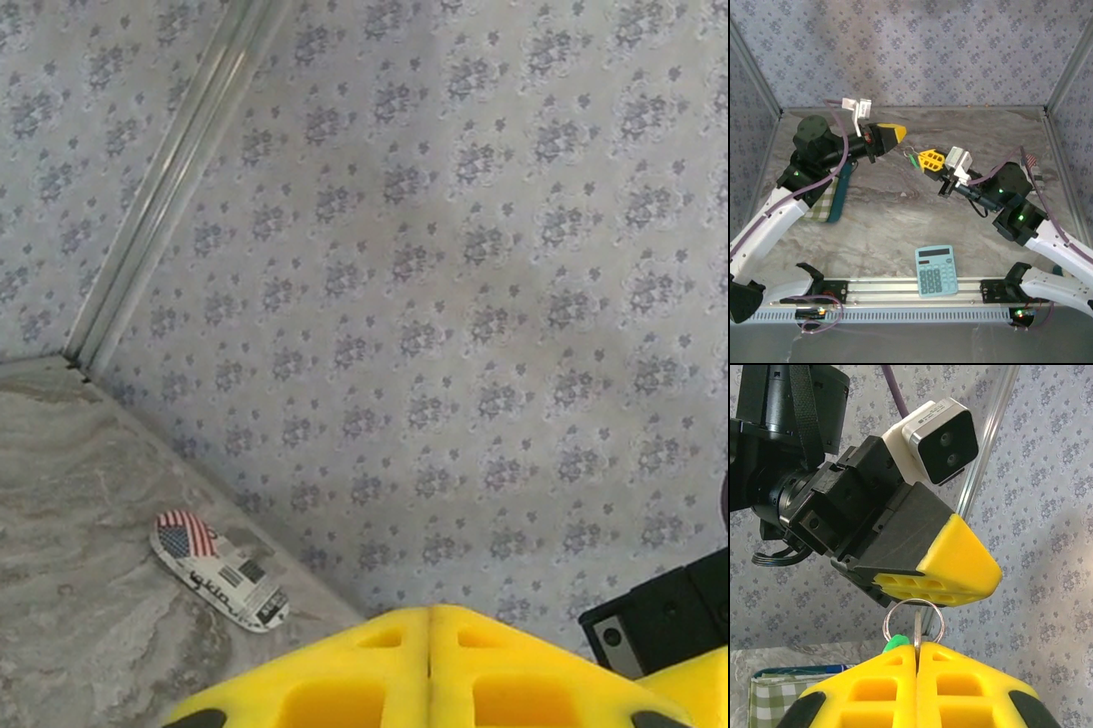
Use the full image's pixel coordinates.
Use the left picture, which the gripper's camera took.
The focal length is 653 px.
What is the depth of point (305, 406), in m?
0.822
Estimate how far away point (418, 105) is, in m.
0.708
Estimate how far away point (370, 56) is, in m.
0.712
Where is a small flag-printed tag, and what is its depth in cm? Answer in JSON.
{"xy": [219, 569], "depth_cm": 64.7}
